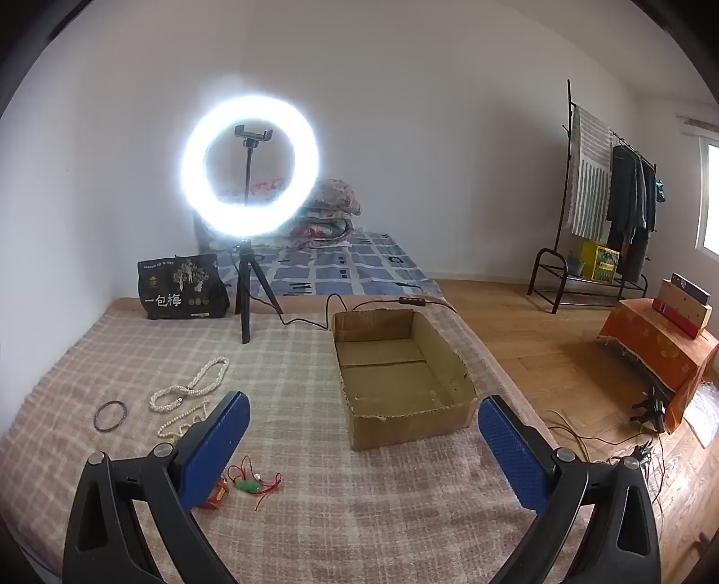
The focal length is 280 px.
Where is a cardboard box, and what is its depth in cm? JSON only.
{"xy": [408, 388], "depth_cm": 41.5}
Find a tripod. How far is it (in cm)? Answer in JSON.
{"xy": [248, 262], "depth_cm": 52.3}
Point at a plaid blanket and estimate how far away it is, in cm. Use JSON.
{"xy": [432, 510], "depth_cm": 23.4}
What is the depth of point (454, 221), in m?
1.747
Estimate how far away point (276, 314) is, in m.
0.619
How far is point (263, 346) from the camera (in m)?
0.499
